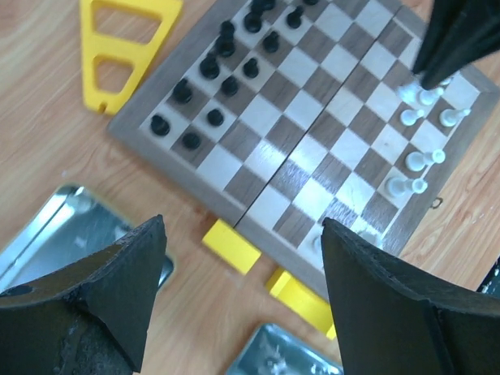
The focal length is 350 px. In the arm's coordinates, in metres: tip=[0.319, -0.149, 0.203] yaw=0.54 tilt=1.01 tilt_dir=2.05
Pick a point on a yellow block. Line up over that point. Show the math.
Yellow block: pixel (224, 241)
Where the gripper would land: (223, 225)
Offset right in the image ≈ 0.001 m
Offset up in the image ≈ -0.014 m
Image right, in the arm's axes = (cos(yaw), sin(yaw)) = (cos(0.54), sin(0.54)) = (0.858, 0.514)
Image up, in the arm's axes = (-sin(yaw), cos(yaw)) = (-0.514, 0.858)
Move = offset right * image right + offset up * image up = 0.001 * (0.858, 0.514) + (-0.014) * (-0.514, 0.858) = (0.008, -0.011) m
New position = tip + move = (0.319, -0.149) + (0.008, -0.011) = (0.327, -0.160) m
Length of the move = sqrt(0.008^2 + (-0.011)^2) = 0.014 m
Lined up to begin with (within 0.02 m)? 0.014 < 0.02, so yes
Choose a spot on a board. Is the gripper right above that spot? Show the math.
Board: pixel (301, 156)
Where the gripper would land: (223, 225)
Offset right in the image ≈ 0.071 m
Offset up in the image ≈ 0.066 m
Image right, in the arm's axes = (cos(yaw), sin(yaw)) = (cos(0.54), sin(0.54)) = (0.858, 0.514)
Image up, in the arm's axes = (-sin(yaw), cos(yaw)) = (-0.514, 0.858)
Move = offset right * image right + offset up * image up = 0.071 * (0.858, 0.514) + 0.066 * (-0.514, 0.858) = (0.027, 0.093) m
New position = tip + move = (0.319, -0.149) + (0.027, 0.093) = (0.346, -0.056) m
Length of the move = sqrt(0.027^2 + 0.093^2) = 0.097 m
Lined up (within 0.02 m)? 0.097 >= 0.02, so no
